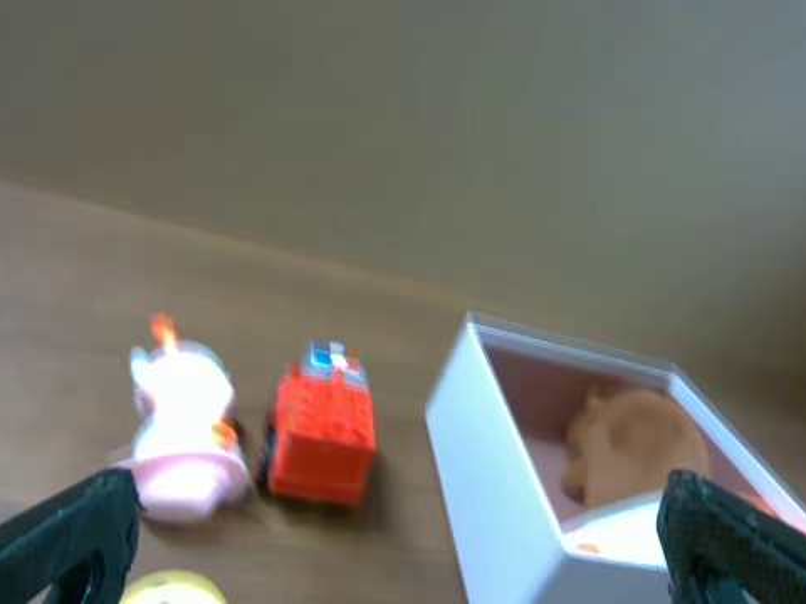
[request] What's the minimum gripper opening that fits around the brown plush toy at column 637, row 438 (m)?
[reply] 0.09
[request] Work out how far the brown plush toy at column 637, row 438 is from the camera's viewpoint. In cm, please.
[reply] 38
